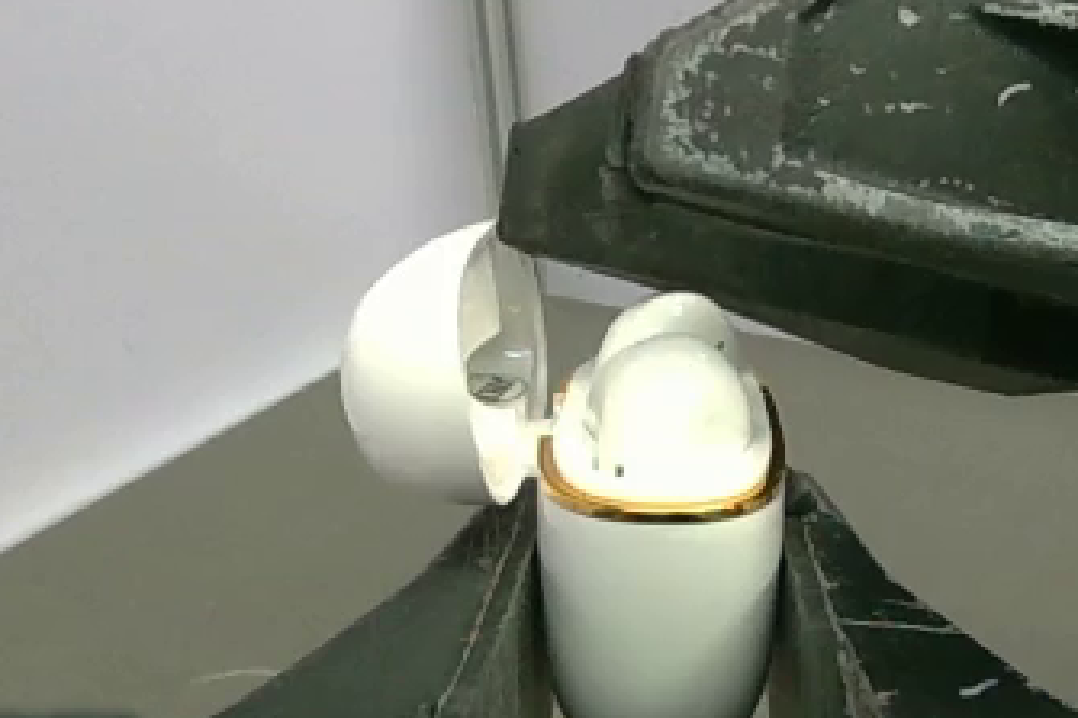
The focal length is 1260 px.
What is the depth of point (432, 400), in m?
0.12
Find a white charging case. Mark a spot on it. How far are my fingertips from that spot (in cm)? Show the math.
Where the fingertips would meet: pixel (661, 505), depth ≈ 14.9 cm
White charging case: pixel (654, 462), depth ≈ 10.8 cm
Forward = object depth − fingertip depth = 10.8 − 14.9 = -4.1 cm
Right of the fingertips ≈ -0.1 cm
Down from the fingertips ≈ -0.9 cm
Total distance = √(forward² + right² + down²) = √((-4.1)² + (-0.1)² + (-0.9)²) = 4.2 cm
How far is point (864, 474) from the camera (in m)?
0.70
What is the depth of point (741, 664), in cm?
11.3
